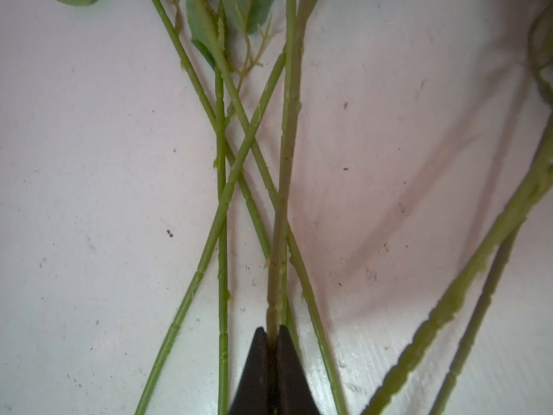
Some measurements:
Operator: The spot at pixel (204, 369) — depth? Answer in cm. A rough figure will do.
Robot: Approx. 14 cm
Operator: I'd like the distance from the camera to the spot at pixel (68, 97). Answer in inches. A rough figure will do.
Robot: Approx. 7 in
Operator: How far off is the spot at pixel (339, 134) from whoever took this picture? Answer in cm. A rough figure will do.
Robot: Approx. 13 cm
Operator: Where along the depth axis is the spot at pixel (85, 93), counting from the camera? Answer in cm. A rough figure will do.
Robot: Approx. 16 cm
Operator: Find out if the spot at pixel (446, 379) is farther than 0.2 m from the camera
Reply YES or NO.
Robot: NO
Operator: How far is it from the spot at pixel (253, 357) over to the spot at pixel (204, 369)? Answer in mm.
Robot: Approx. 85 mm
